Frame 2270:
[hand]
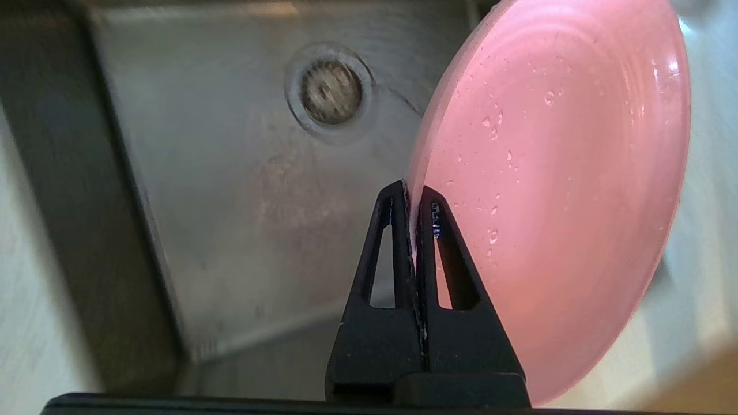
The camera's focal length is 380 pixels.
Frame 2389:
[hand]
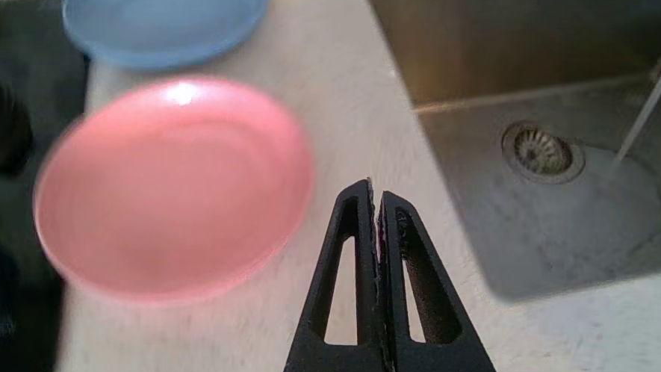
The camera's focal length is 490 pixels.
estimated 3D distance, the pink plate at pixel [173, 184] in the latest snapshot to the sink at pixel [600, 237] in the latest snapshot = 52.4 cm
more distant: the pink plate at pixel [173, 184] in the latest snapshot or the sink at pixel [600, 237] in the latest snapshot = the sink
